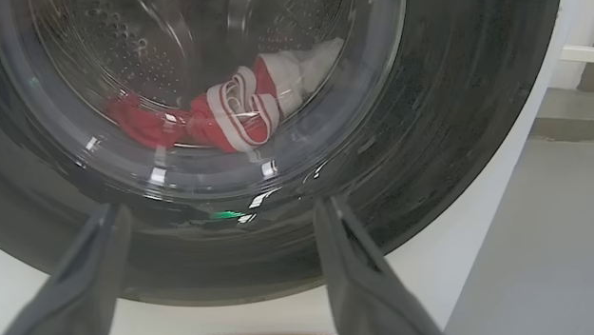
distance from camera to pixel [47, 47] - 0.345 m.
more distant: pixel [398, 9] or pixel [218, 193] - Pixel [218, 193].
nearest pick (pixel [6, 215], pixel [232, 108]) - Pixel [6, 215].
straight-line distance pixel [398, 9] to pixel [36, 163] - 0.294 m.
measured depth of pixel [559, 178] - 1.146 m.
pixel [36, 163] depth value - 0.334 m.
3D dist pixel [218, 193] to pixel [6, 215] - 0.167 m.
